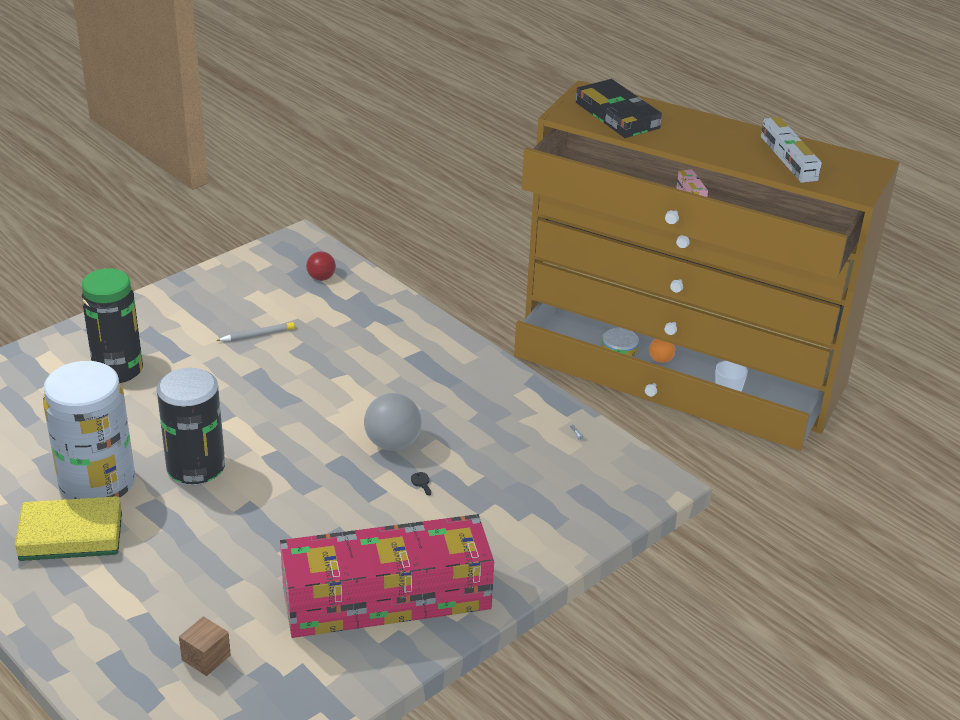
[INFO] viewer distance to the key at [421, 481]: 167 cm
[INFO] camera depth of the can at [191, 425]: 160 cm
[INFO] greater camera distance (the surface at [573, 330], the box at [386, 575]): the surface at [573, 330]
[INFO] depth at the surface at [170, 505]: 163 cm
[INFO] the jar at [88, 431] ↔ the box at [386, 575] distance: 36 cm
[INFO] the surface at [379, 552] depth value: 148 cm
